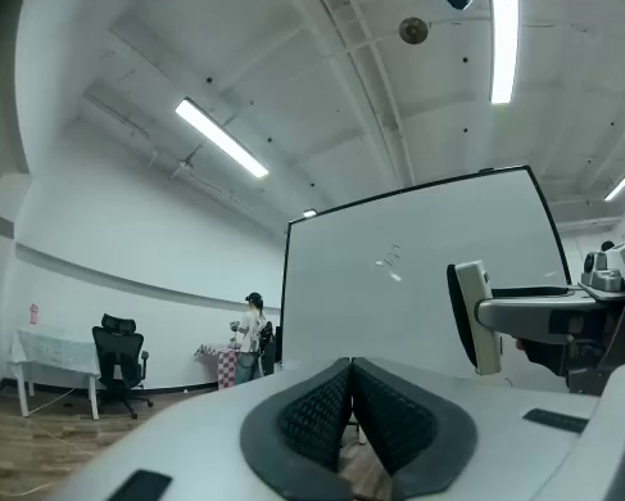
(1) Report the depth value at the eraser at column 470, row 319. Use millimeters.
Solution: 131 millimeters, roughly.
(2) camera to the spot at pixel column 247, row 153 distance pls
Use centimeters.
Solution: It's roughly 192.2 centimeters from the lens.
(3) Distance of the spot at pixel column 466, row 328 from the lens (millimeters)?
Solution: I'd say 135 millimeters.
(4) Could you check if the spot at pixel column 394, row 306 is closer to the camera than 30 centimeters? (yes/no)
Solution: No
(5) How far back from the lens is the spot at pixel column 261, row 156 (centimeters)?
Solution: Looks like 275.1 centimeters.
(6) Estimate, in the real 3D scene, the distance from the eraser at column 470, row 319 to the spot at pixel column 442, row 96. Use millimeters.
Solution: roughly 2830 millimeters
